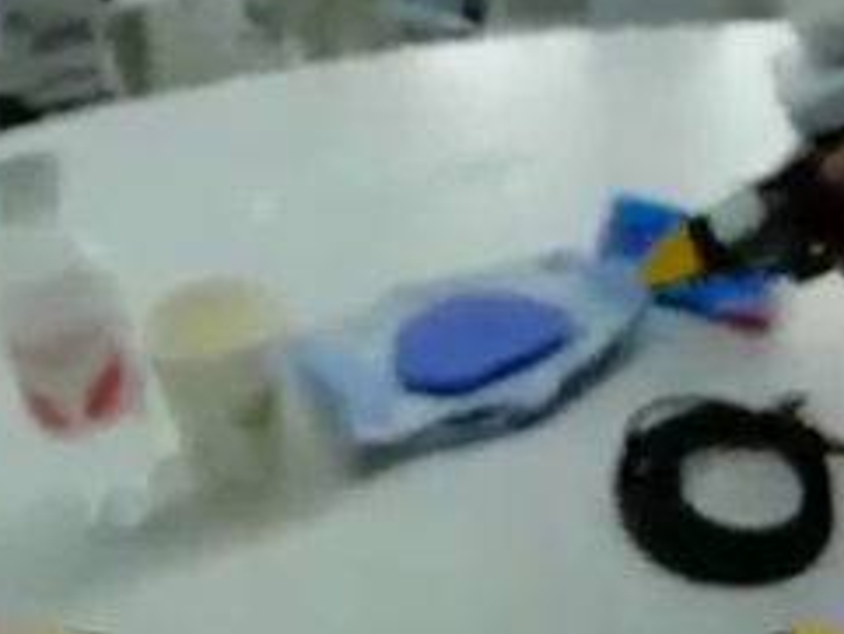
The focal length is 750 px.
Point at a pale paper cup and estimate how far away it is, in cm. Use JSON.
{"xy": [215, 334], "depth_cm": 31.2}
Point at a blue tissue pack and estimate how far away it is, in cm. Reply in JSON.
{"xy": [348, 362], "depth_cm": 40.3}
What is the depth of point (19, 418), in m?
0.388
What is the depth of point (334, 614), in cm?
28.0
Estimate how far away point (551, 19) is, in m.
2.320
